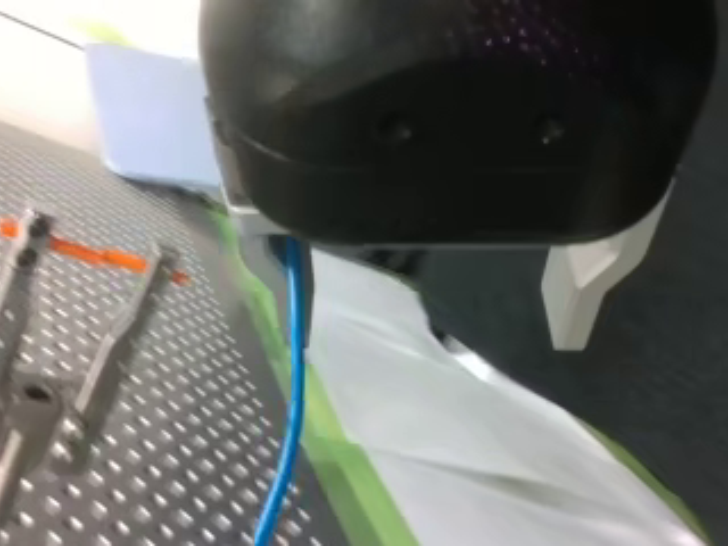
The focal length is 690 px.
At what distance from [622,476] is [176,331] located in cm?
46.3

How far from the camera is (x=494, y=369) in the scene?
2.719 feet

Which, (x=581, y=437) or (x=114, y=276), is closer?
(x=114, y=276)

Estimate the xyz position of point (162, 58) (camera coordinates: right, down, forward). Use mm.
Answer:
(-303, -324, 1064)

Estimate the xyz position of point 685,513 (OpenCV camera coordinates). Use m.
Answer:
(0.320, 0.239, 0.676)

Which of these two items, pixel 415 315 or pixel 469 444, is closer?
pixel 469 444

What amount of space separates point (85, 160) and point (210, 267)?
216mm

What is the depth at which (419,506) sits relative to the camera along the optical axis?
440 mm

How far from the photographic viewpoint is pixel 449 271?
0.88m

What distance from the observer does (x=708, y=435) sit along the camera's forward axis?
678 millimetres

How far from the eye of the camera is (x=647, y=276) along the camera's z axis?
707 millimetres

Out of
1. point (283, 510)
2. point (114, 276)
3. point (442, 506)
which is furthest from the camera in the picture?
point (114, 276)

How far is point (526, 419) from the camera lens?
723 mm

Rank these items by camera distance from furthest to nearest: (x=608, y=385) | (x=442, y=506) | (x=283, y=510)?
1. (x=608, y=385)
2. (x=442, y=506)
3. (x=283, y=510)

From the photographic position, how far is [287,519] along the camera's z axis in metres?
0.36

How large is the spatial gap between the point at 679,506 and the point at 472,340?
0.29 meters

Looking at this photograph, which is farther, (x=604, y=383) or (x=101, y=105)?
(x=101, y=105)

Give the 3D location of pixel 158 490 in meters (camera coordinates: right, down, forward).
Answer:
(-0.101, 0.106, 0.339)

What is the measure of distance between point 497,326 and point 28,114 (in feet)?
2.02

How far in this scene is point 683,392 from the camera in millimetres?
704

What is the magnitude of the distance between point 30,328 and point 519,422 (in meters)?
0.47

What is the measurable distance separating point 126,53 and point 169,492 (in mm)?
810

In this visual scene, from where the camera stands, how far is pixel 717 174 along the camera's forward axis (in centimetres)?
66.1
